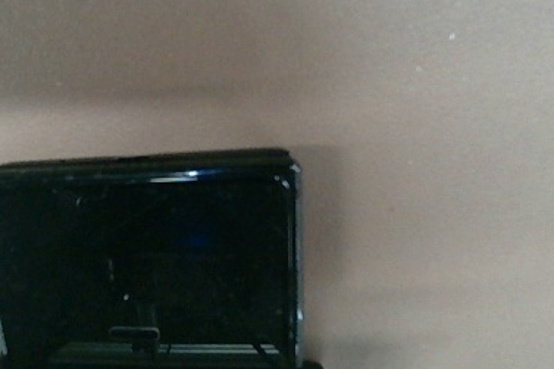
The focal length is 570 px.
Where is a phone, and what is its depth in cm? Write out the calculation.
Pixel: (144, 272)
Opposite edges: (1, 342), (301, 337)
Size in pixels = √((301 − 1)² + (342 − 337)²) = 300 px
Physical size ≈ 7.1 cm
Distance = focal length × physical size ÷ size in pixels = 570 × 7.1 ÷ 300 = 13.5 cm
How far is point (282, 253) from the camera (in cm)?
12.6
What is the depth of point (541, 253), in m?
0.133
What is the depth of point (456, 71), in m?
0.118
